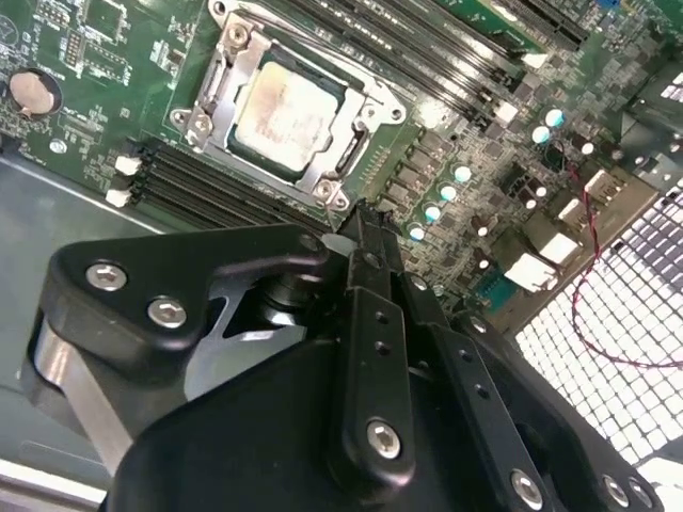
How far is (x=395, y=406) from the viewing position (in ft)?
0.228

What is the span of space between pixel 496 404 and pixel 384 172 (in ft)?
0.532

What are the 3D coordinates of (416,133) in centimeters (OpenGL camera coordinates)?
(3.9, 6.1, -21.4)

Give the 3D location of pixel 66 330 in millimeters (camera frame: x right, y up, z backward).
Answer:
(-44, -12, -67)

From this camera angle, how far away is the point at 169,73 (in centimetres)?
20.2

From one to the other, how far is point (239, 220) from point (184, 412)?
0.188 meters

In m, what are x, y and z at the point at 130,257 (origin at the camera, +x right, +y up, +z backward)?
(-0.038, -0.001, -0.076)

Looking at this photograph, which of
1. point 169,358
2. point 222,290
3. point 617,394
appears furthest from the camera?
point 617,394

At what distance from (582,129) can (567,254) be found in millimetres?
63

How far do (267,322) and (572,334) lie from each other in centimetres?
16.2

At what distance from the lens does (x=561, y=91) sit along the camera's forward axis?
20.1 cm

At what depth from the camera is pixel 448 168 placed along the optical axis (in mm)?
223

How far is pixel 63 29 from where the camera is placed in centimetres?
19.4

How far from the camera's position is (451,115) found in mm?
209

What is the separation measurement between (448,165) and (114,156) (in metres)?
0.178

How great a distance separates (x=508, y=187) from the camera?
0.226 meters

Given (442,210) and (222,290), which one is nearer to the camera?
(222,290)

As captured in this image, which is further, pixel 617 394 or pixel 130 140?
pixel 130 140

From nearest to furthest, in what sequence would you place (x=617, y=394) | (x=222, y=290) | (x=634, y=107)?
(x=222, y=290), (x=617, y=394), (x=634, y=107)

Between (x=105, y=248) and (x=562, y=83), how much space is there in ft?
0.689

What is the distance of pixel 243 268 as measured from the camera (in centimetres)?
9.1

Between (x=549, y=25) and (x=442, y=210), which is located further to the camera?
(x=442, y=210)

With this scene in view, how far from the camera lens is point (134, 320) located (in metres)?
0.065
